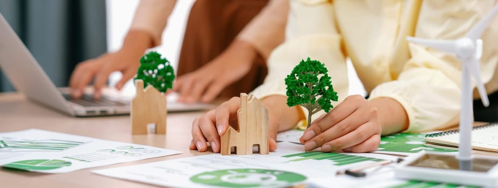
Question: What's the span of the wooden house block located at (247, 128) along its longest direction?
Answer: 6.5 centimeters

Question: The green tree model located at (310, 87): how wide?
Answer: 5.9 centimeters

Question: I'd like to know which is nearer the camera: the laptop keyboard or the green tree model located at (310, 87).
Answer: the green tree model

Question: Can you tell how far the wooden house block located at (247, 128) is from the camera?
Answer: 91.1 centimeters

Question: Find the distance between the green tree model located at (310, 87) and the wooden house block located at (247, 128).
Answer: 8.3 centimeters

